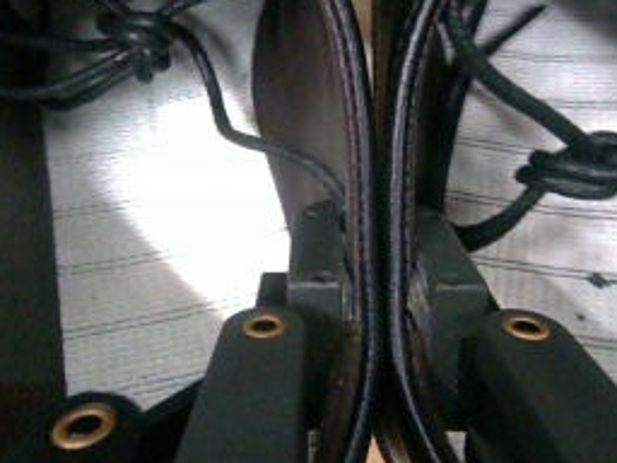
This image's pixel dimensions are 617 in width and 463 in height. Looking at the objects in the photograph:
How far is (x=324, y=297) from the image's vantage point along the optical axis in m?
0.077

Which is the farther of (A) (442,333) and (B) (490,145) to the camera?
(B) (490,145)

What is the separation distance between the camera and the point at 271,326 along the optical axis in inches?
2.80

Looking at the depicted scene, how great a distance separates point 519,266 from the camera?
17.4 centimetres

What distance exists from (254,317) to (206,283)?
4.63 inches

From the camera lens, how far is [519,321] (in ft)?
0.229

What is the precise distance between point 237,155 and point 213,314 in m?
0.057

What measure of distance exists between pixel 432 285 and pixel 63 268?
154mm

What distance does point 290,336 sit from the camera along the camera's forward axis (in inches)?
2.67

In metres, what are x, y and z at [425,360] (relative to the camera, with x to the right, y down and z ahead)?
(0.017, 0.019, 0.076)

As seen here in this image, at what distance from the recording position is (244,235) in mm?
185

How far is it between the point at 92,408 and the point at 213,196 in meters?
0.135

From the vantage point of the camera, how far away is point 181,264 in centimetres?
18.8

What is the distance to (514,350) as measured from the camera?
2.52 inches

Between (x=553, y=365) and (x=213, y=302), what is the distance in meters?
0.137

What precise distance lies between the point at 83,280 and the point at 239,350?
0.462ft

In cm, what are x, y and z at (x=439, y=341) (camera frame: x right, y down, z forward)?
(1.9, 1.6, 7.5)

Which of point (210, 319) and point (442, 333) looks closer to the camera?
point (442, 333)

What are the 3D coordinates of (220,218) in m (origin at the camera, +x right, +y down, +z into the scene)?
(-0.031, -0.005, 0.188)

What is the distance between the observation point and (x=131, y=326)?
182mm
